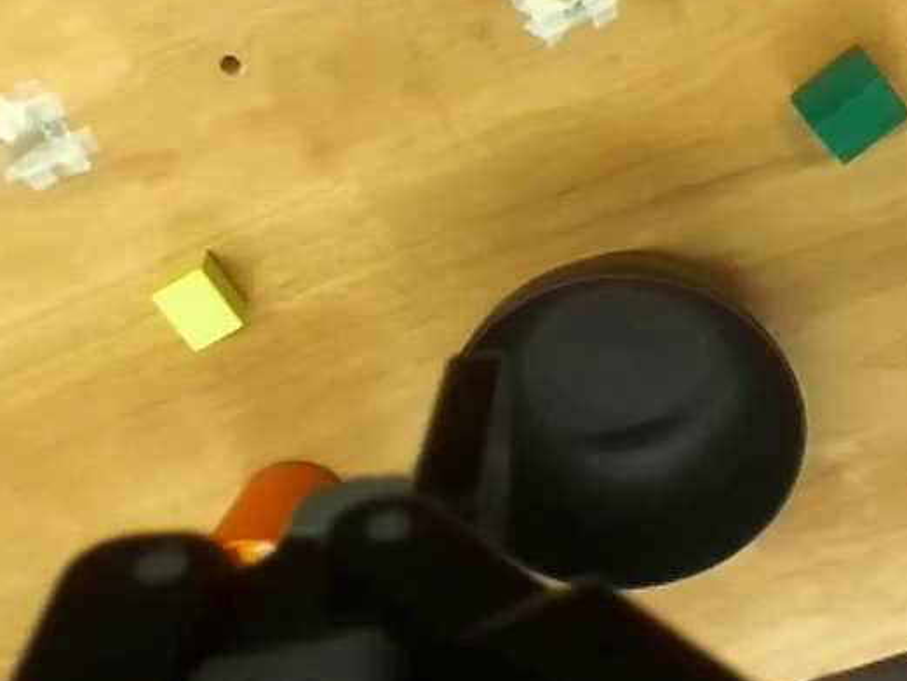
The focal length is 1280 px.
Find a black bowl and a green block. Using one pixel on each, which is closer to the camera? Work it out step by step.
Black bowl: pixel (650, 431), depth ≈ 65.4 cm
Green block: pixel (852, 105), depth ≈ 55.3 cm
Depths: 55.3 < 65.4
Answer: green block
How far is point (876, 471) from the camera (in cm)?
67.1
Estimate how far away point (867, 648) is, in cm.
72.3
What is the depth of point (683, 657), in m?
0.091
